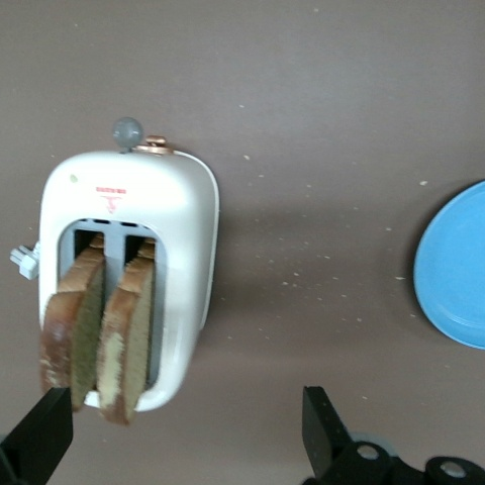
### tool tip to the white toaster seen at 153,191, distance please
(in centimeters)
Roughly 16.8 centimeters.

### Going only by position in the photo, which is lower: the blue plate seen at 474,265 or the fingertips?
The fingertips are lower in the photo.

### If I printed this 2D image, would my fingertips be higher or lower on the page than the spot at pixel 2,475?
The fingertips are higher in the 2D image.

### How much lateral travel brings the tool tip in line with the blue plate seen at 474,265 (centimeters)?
Best guess: 30.4 centimeters to the right.

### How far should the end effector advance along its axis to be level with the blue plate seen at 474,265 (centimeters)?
27.7 centimeters forward.

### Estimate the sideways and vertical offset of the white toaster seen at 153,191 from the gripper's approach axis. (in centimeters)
The gripper should go 3.5 centimeters to the left and 9.2 centimeters up.

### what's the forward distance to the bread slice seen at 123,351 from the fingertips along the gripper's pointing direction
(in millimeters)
Approximately 85 millimeters.

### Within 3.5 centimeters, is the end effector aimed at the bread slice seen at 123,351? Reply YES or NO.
NO

